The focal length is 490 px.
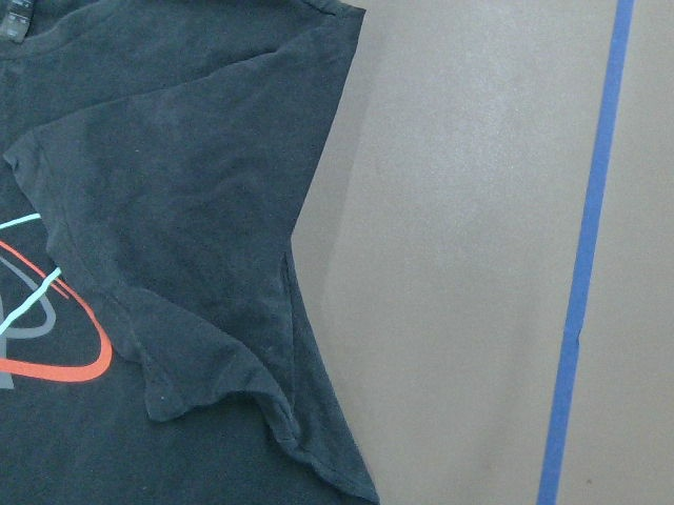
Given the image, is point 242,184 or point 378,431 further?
point 242,184

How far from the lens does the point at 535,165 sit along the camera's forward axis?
291 millimetres

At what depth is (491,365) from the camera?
0.896 ft

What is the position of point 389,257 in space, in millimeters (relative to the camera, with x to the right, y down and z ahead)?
(30, 4, 284)

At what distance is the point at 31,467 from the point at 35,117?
0.20m

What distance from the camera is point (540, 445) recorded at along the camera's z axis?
10.47 inches

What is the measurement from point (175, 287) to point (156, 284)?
11mm

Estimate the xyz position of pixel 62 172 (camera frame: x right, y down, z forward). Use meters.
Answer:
(-0.166, -0.048, 0.292)

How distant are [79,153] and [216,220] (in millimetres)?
95

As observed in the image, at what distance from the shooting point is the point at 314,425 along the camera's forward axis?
263 millimetres

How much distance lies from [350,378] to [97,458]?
0.471ft

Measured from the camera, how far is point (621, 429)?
26.7cm

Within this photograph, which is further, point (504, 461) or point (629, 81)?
point (629, 81)

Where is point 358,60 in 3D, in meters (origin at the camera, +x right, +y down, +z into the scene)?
(0.013, -0.119, 0.304)

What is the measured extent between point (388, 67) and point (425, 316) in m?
0.15

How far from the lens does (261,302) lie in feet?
0.91

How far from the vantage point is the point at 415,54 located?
0.30 m

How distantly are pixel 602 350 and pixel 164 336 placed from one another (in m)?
0.25

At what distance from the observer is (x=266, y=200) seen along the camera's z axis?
28.8 centimetres

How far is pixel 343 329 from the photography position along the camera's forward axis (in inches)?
10.93

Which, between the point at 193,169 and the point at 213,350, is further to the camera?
the point at 193,169
